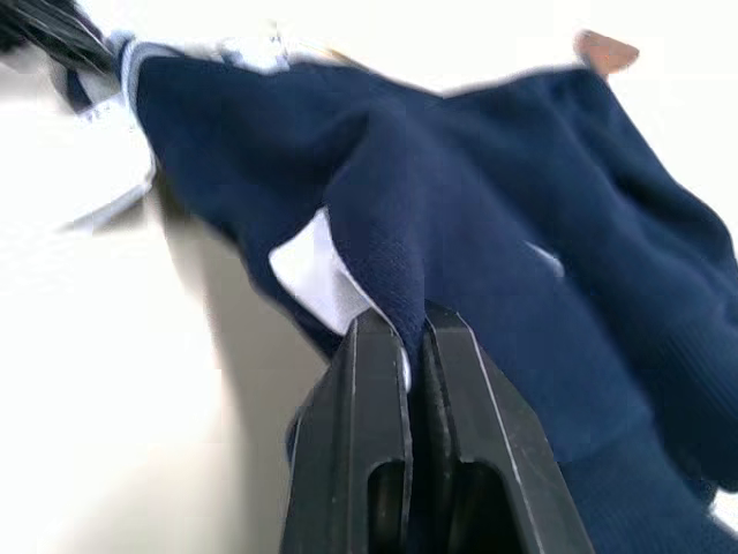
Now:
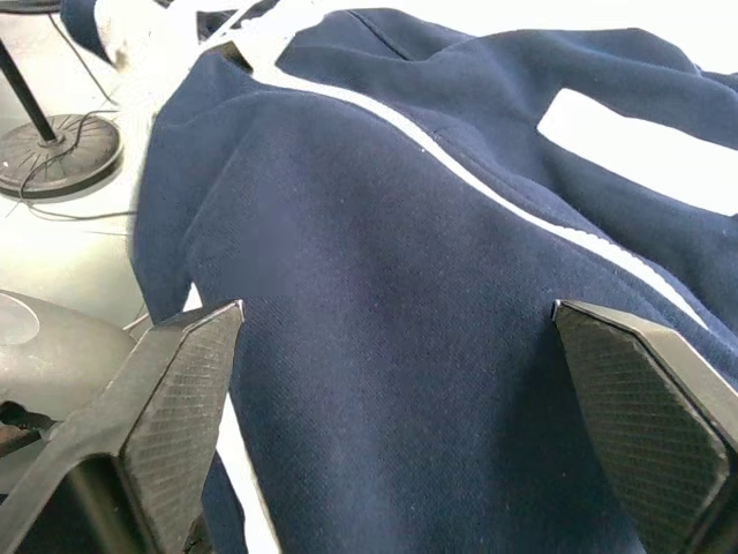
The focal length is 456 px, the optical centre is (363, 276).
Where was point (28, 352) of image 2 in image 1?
out of view
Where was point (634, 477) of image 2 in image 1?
on the gripper
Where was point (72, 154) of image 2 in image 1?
out of view
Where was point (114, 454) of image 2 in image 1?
on the gripper
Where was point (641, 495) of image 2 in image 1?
on the gripper
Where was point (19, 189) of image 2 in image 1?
out of view
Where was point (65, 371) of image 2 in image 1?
out of view
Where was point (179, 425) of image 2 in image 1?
on the gripper
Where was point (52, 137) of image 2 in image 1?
out of view
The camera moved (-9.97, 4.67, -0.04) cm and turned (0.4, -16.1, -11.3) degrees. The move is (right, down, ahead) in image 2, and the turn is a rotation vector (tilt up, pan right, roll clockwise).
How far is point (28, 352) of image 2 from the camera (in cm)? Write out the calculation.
Same point in image 1: out of view, so can't triangulate
Depth by eye ≈ 31.9 cm
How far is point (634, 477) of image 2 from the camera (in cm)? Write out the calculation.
Same point in image 1: it moves with the camera, so can't triangulate
Depth by eye ≈ 7.4 cm
